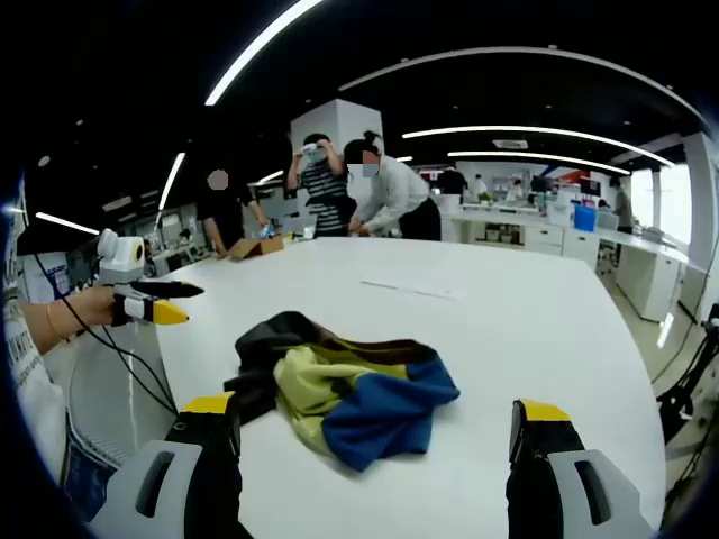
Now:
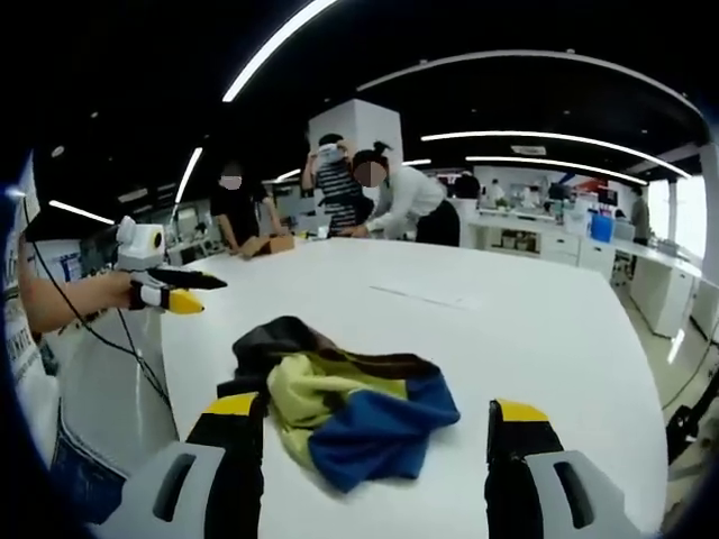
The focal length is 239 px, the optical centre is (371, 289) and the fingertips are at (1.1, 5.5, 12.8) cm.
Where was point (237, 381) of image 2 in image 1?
[242, 377]
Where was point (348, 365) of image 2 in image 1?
[350, 354]
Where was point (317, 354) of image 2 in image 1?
[320, 345]
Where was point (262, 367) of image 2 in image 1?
[266, 362]
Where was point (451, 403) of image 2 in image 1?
[450, 382]
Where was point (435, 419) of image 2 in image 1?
[437, 396]
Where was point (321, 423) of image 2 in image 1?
[331, 409]
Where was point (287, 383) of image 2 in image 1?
[295, 372]
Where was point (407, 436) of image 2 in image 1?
[412, 414]
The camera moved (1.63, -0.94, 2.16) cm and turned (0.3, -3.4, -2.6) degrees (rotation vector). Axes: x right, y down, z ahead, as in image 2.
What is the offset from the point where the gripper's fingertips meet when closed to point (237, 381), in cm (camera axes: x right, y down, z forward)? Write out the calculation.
Match in image 1: (242, 377)
Lens distortion: too large to triangulate
Depth ≈ 27.6 cm
Right of the camera ≈ -18.6 cm
Down from the camera ≈ 12.7 cm
From the fingertips = (right, down, depth) − fingertips = (-18.6, 12.7, 27.6) − (1.1, 5.5, 12.8) = (-19.7, 7.2, 14.8) cm
Between the fingers? no
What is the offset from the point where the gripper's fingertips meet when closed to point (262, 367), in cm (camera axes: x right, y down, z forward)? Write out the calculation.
Match in image 1: (266, 362)
Lens distortion: too large to triangulate
Depth ≈ 31.0 cm
Right of the camera ≈ -16.0 cm
Down from the camera ≈ 11.5 cm
From the fingertips = (right, down, depth) − fingertips = (-16.0, 11.5, 31.0) − (1.1, 5.5, 12.8) = (-17.1, 6.0, 18.2) cm
Between the fingers? no
